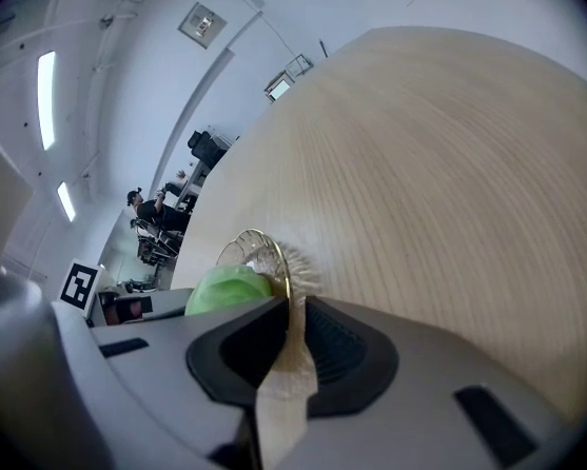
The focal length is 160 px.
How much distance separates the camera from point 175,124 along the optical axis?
80.21 inches

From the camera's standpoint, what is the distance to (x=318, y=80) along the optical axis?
304 mm

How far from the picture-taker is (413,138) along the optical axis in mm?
110

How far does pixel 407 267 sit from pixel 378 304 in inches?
1.23

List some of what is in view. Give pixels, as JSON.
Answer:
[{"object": "cabbage", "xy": [223, 289]}]

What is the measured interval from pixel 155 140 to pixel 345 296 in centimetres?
383.6

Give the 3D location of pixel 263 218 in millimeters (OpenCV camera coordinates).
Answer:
(-43, -23, 227)

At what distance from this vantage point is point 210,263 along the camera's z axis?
12.09 inches

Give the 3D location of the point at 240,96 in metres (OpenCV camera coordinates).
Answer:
(-0.819, -2.129, 1.877)

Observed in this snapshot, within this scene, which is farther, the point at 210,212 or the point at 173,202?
the point at 173,202

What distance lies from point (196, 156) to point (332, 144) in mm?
3085

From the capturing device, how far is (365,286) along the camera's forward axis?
108 mm

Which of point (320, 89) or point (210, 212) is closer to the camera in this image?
point (320, 89)

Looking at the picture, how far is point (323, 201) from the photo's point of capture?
162mm

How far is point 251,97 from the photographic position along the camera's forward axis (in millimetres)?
1914

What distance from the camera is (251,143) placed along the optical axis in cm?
43.2

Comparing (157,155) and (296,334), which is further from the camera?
(157,155)

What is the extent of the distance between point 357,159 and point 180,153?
3.675 meters
